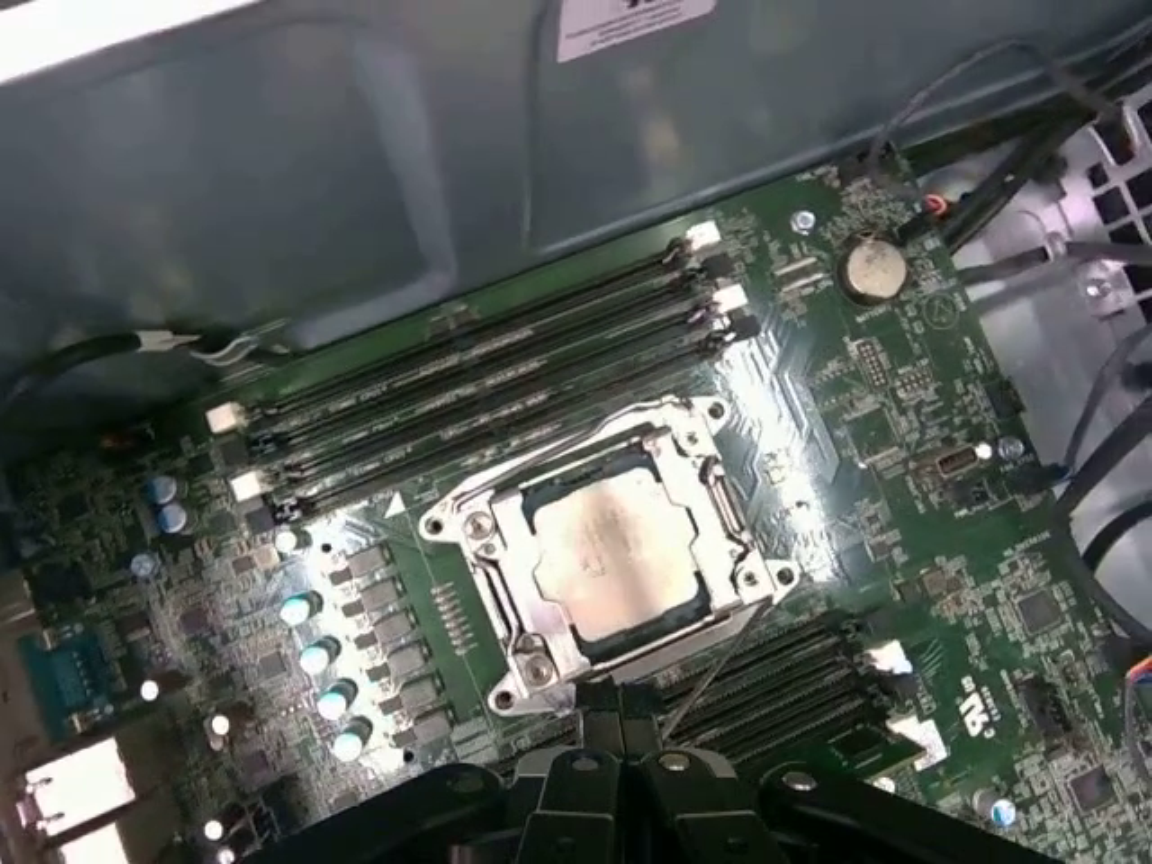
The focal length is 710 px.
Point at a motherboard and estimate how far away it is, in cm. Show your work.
Pixel: (353, 566)
Opposite edges: (180, 804), (1047, 489)
Apparent size = sqrt((1047 - 180)**2 + (804 - 489)**2) = 922 px
True size ~ 28.7 cm
Distance from the camera = focal length * true size / apparent size = 710 * 28.7 / 922 = 22.1 cm
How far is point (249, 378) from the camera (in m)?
0.216
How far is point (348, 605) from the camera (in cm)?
21.2
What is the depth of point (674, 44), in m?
0.135
